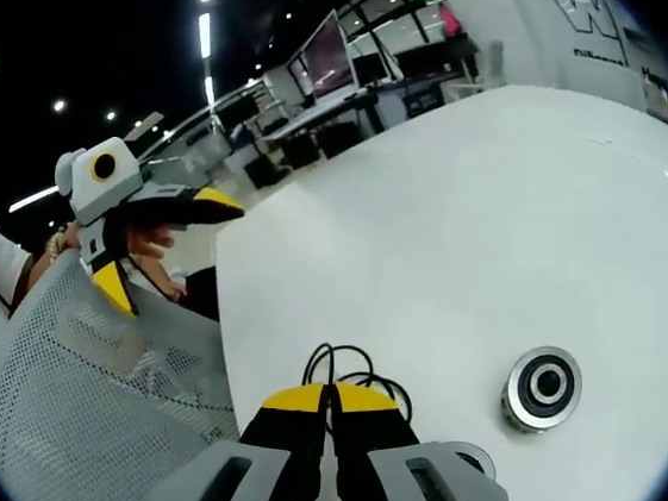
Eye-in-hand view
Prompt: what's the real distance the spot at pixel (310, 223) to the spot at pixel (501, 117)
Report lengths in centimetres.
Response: 45.3

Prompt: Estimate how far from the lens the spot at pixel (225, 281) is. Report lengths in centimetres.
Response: 30.3

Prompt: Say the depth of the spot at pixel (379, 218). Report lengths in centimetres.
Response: 26.6

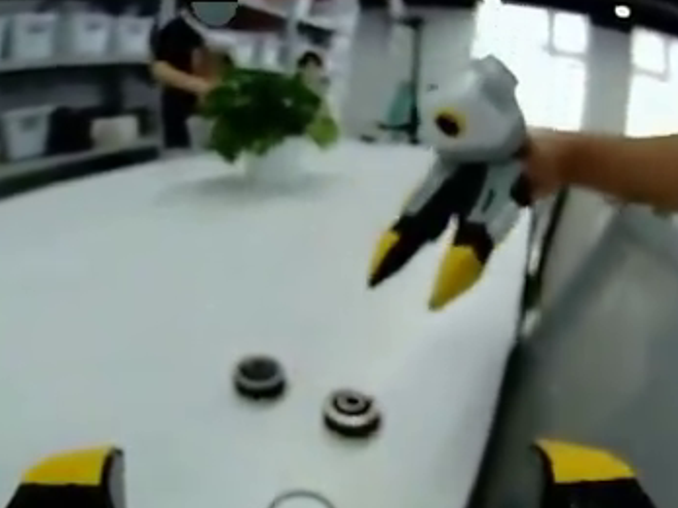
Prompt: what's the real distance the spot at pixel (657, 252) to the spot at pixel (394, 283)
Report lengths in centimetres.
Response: 33.1

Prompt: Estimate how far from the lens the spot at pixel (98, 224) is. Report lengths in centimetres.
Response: 67.7

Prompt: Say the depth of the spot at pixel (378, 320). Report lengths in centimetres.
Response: 44.4

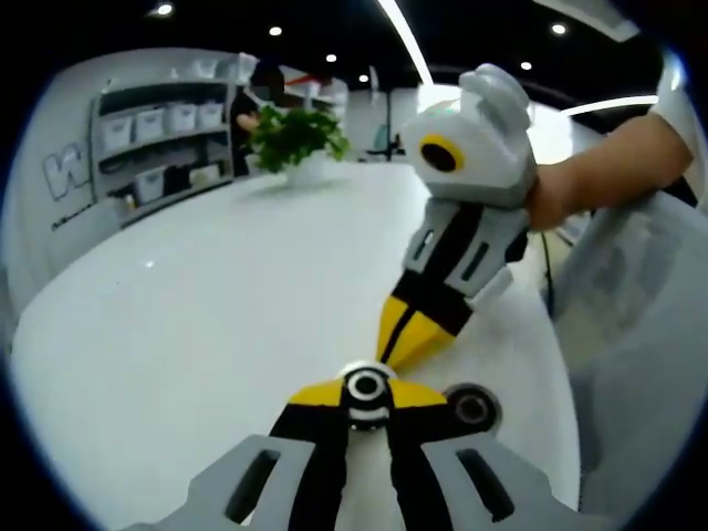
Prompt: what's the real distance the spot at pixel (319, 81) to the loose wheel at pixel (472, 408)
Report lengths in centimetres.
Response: 451.8

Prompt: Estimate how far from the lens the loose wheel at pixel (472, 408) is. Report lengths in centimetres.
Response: 10.4

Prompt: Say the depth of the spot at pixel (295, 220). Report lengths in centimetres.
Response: 43.5

